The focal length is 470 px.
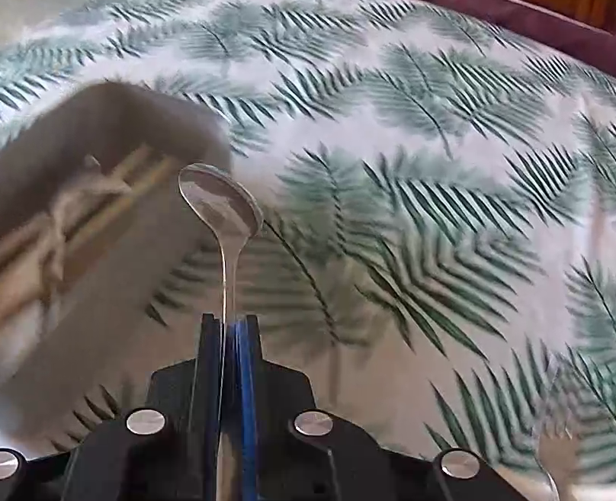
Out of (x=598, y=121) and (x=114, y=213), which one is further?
(x=598, y=121)

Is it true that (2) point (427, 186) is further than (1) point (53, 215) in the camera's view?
Yes

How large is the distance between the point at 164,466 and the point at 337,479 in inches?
1.16

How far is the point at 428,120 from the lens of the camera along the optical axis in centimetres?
37.0

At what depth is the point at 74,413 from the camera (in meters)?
0.195

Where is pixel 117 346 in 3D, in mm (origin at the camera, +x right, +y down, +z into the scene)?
(-95, 50, 221)

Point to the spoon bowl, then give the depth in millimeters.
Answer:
(219, 204), 157 millimeters

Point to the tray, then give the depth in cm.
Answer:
(124, 97), 28.5 cm

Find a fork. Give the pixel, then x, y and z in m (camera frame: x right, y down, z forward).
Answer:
(559,456), at (0.134, 0.106, 0.202)

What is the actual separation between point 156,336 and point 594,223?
0.314 meters

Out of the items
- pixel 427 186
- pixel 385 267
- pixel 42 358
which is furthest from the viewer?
pixel 427 186

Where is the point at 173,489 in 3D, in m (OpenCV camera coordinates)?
(-0.020, 0.040, 0.068)

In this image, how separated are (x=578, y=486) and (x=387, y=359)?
129 millimetres

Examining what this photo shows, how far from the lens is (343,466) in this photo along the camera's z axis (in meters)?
0.072

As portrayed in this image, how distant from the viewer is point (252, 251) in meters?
0.268

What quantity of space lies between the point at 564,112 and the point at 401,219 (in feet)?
0.853

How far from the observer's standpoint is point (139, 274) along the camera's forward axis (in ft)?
0.710

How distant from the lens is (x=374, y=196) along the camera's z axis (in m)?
0.305

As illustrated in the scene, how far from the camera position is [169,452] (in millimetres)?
76

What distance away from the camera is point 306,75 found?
39.6 cm
